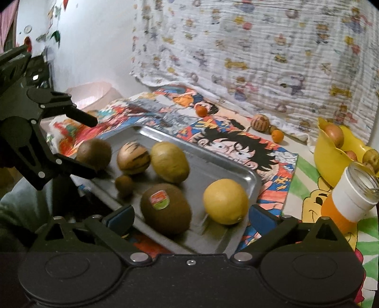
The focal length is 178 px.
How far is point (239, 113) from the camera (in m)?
0.52
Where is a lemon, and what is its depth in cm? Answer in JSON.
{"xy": [225, 201], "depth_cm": 20.2}
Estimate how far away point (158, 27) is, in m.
0.56
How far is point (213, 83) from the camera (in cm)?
52.7
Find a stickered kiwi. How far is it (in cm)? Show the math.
Location: (166, 208)
Opposite edges: (152, 186), (179, 234)
Apparent size = sqrt((179 - 152)**2 + (234 - 186)**2) = 55 px
Actual size ~ 6.3 cm
Depth = focal length * actual size / apparent size = 178 * 6.3 / 55 = 20.4 cm
